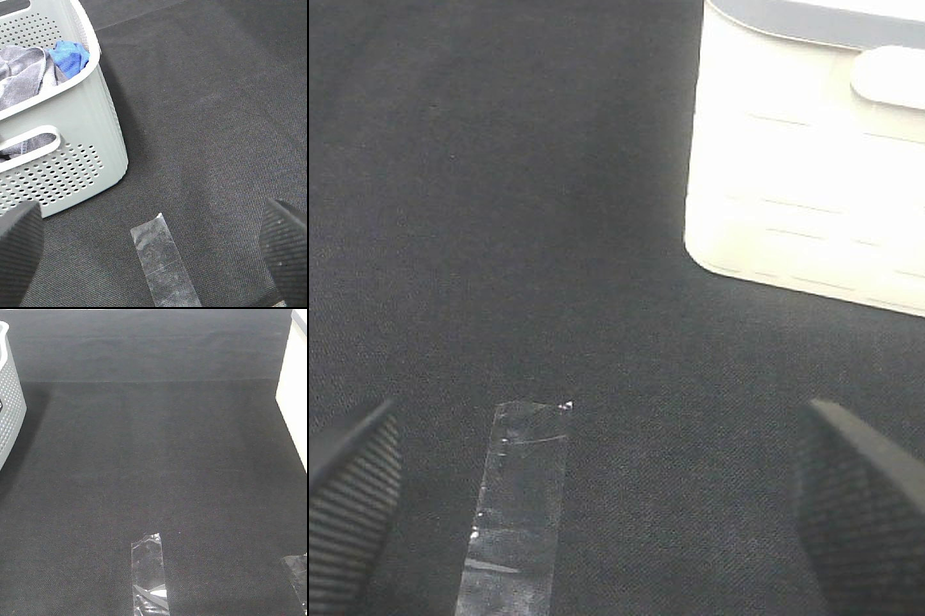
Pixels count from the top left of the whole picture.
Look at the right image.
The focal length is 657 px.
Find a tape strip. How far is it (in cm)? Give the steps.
Pixel: (521, 499)
Opposite edges: (476, 504), (560, 514)
Size in the image = √((560 − 476)² + (514 − 504)²) = 85 px
Real size ≈ 4.4 cm
Distance from the camera = focal length × real size / size in the image = 657 × 4.4 / 85 = 34.0 cm
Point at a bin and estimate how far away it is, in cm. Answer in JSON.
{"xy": [848, 169], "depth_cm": 35.1}
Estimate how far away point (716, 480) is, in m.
0.36
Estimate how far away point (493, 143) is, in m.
0.53
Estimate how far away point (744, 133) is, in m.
0.35
